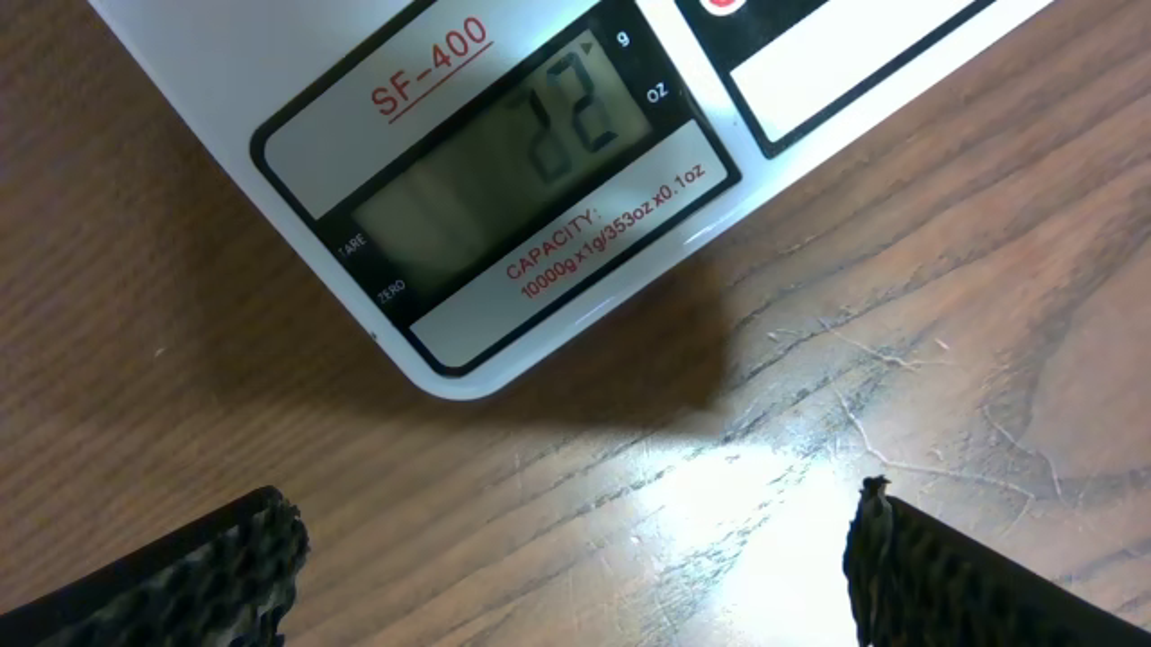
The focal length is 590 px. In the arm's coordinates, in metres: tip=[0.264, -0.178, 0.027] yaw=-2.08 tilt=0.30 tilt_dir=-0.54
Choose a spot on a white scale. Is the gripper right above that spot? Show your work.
White scale: pixel (493, 151)
Going straight down, the gripper lands at: (573, 446)
Gap right in the picture ≈ -0.015 m
Gap up in the picture ≈ 0.062 m
Picture right, in the arm's axes = (cos(yaw), sin(yaw)) = (cos(-2.08), sin(-2.08)) = (-0.487, -0.873)
Picture up, in the arm's axes = (-sin(yaw), cos(yaw)) = (0.873, -0.487)
Move = gap right * picture right + gap up * picture up = -0.015 * (-0.487, -0.873) + 0.062 * (0.873, -0.487) = (0.061, -0.017) m
New position = tip + move = (0.264, -0.178) + (0.061, -0.017) = (0.325, -0.195) m
Distance to move = sqrt(0.061^2 + (-0.017)^2) = 0.063 m
Lined up (within 0.02 m)? 0.063 >= 0.02, so no
